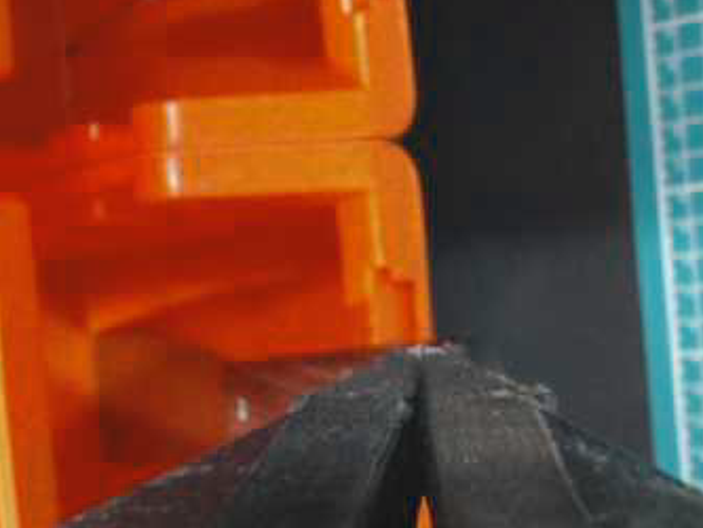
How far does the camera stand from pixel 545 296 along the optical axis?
0.440m

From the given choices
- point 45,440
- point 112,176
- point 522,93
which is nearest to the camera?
point 45,440

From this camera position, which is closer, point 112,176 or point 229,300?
point 112,176

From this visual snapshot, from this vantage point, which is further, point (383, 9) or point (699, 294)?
point (699, 294)

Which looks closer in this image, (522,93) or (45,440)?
(45,440)

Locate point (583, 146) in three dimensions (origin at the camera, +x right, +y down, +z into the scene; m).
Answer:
(0.074, -0.037, 0.427)

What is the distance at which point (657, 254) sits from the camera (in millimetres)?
406

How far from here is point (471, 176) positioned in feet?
1.515

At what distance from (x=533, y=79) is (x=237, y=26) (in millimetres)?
134

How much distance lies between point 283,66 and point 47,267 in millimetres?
101

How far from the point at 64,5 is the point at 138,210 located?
0.132 m

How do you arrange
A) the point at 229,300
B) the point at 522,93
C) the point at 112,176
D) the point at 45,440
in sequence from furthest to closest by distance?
the point at 522,93 > the point at 229,300 > the point at 112,176 > the point at 45,440

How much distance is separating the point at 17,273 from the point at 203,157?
4.8 centimetres

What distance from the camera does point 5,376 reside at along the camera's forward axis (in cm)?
21.8

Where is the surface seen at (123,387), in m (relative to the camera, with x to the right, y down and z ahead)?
(-0.064, 0.035, 0.383)

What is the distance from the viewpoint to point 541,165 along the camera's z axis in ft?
1.440

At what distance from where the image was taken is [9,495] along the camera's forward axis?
21.5 centimetres

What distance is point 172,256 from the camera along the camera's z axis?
376 millimetres

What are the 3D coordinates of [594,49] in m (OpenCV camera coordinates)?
(0.076, -0.068, 0.422)

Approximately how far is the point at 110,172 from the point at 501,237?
8.07 inches

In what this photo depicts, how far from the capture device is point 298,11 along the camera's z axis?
0.322 m

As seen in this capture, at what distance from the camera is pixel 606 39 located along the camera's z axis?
419 mm

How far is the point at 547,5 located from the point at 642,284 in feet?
0.318
